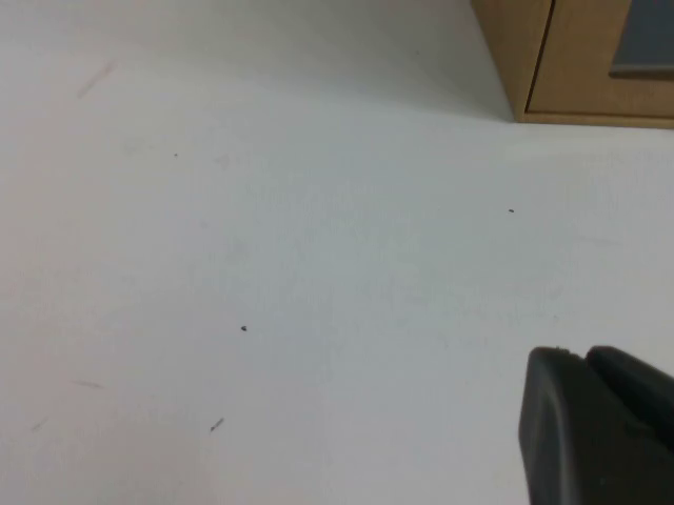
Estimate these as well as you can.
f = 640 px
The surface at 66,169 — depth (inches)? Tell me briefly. Estimated at 16.6 inches.
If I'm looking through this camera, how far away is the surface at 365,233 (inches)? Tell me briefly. That's 14.5 inches.
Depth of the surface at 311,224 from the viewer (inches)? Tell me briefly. Depth: 14.8 inches.
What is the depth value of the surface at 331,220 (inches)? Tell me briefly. About 14.9 inches.
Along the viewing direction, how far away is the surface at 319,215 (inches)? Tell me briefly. 15.0 inches from the camera.
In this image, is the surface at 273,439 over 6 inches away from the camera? Yes.
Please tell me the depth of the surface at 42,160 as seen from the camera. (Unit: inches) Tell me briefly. Maybe 16.9 inches.
